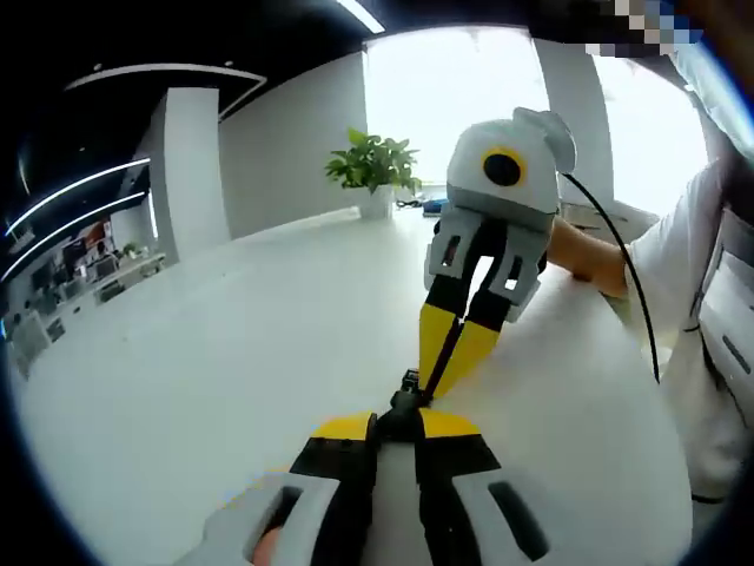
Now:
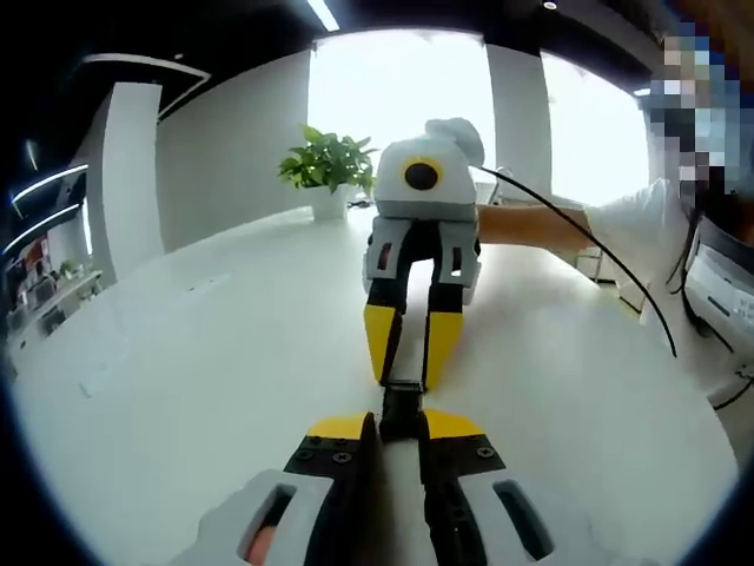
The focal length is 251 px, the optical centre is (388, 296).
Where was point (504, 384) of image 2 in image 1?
[380, 379]
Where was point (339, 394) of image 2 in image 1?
[263, 355]
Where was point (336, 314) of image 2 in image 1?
[305, 301]
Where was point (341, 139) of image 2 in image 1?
[382, 141]
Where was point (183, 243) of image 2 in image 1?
[248, 233]
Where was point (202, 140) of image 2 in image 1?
[265, 139]
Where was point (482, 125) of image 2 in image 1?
hidden
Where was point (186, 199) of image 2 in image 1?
[252, 193]
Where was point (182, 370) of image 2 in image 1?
[191, 329]
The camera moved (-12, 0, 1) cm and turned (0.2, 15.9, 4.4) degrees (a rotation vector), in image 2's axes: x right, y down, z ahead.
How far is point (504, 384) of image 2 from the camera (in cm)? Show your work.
Same point in image 1: (380, 379)
Lens distortion: too large to triangulate
Estimated depth ≈ 14.2 cm
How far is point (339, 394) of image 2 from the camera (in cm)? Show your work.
Same point in image 1: (263, 355)
Lens distortion: too large to triangulate
Estimated depth ≈ 14.3 cm
